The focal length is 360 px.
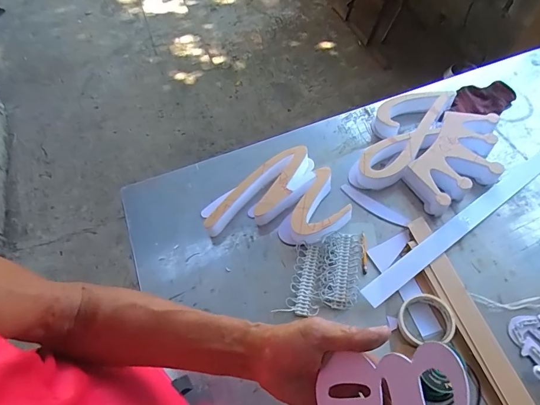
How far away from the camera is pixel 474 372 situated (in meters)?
0.58

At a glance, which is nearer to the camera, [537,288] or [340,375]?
[340,375]

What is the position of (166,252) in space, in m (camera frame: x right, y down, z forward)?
(-0.213, 0.103, 0.750)

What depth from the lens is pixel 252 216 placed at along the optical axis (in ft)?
2.52

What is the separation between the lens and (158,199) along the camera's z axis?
818 mm

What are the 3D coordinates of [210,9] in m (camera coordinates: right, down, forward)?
(-0.421, -1.380, 2.598)

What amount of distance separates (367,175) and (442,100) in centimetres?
29.3

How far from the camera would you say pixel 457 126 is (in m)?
0.81

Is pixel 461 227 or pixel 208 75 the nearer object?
pixel 461 227

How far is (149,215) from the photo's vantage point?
2.617 feet

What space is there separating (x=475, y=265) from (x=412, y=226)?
134 mm

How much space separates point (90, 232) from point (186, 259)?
1.16 metres

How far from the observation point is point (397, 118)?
0.89 meters

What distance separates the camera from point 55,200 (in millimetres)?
1780

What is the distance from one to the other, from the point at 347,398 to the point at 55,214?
178.2cm

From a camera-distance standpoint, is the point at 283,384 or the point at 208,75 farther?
the point at 208,75

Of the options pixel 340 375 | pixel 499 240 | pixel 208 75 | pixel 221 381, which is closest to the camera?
pixel 340 375

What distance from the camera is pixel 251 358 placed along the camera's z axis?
34.4cm

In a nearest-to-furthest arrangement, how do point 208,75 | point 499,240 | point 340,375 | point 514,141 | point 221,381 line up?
point 340,375 < point 221,381 < point 499,240 < point 514,141 < point 208,75

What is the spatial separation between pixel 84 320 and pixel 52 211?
1586 millimetres

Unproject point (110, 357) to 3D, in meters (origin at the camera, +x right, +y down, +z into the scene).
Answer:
(-0.168, 0.163, 0.386)

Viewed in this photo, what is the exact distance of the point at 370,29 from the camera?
240.6 centimetres

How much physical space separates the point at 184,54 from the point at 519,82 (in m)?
1.97
